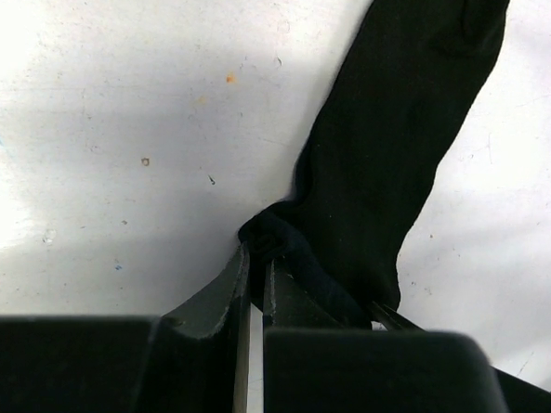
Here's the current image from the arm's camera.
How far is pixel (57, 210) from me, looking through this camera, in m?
0.118m.

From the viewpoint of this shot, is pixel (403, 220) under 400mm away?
Yes.

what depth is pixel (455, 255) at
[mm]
247mm.

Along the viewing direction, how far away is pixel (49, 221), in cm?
11.8cm.

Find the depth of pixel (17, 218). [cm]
11.3cm.

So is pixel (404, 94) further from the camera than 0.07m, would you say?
Yes.

